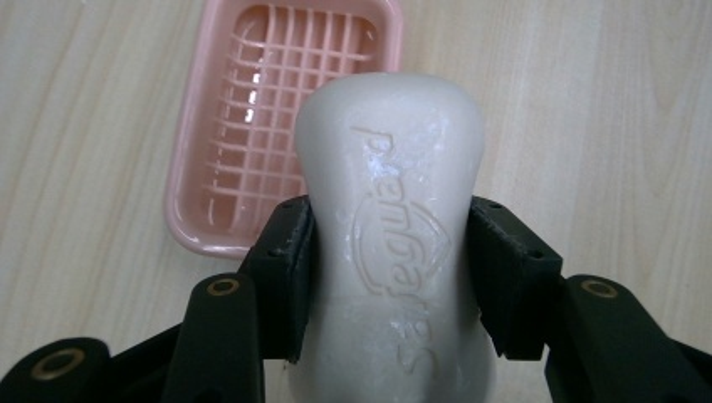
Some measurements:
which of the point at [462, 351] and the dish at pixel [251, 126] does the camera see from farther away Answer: The dish at pixel [251, 126]
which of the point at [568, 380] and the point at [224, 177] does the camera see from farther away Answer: The point at [224, 177]
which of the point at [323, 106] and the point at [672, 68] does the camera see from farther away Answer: The point at [672, 68]
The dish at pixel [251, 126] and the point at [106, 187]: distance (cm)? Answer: 7.8 centimetres
